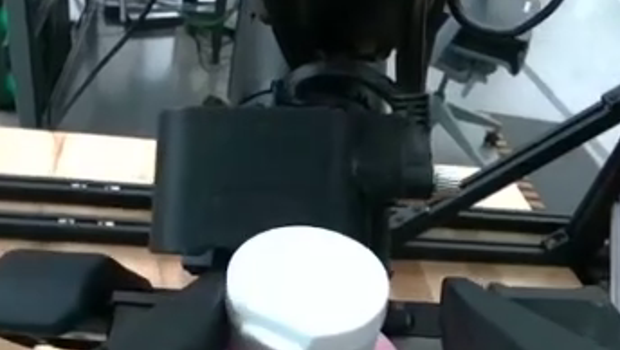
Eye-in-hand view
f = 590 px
Identify whichever of the spot at <512, 89> and the spot at <172, 74> lies farther from the camera.
The spot at <512, 89> is farther.
Out of the spot at <556, 331> and the spot at <69, 11>, which one is the farther away?
The spot at <69, 11> is farther.
What is the distance between the camera and the spot at <182, 94>?
Somewhere near 7.6 feet.
